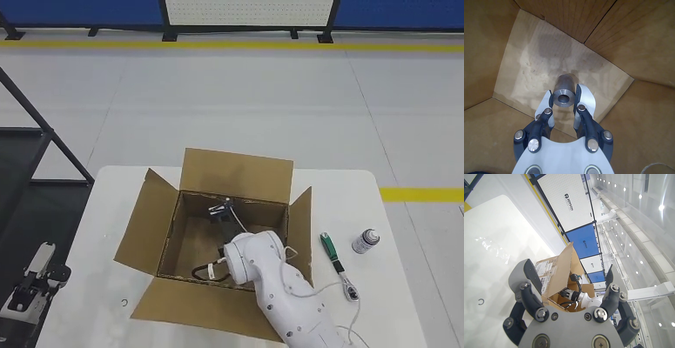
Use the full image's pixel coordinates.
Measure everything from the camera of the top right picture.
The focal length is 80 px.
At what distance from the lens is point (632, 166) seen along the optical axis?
0.346 feet

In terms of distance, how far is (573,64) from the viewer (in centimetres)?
17.3

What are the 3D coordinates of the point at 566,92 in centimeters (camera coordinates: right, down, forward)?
(-0.1, 0.9, 11.3)

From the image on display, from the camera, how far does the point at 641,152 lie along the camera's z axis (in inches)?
4.07

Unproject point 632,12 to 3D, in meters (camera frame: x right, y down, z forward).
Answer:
(0.049, -0.057, 0.053)

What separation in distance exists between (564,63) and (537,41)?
0.072 m

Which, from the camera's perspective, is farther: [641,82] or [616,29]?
[641,82]

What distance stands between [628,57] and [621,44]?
3.1 cm

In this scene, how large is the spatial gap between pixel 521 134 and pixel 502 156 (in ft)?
0.319

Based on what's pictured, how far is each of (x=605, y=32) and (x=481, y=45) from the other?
180mm

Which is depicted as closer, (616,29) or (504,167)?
(616,29)

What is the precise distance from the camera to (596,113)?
0.206 meters

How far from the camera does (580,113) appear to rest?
0.276 feet

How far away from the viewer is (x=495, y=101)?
0.632ft

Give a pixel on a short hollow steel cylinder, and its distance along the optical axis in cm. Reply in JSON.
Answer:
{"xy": [564, 93], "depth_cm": 11.3}

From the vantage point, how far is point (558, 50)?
0.166 meters

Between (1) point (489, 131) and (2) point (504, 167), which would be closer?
(2) point (504, 167)

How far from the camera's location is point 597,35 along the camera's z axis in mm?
108
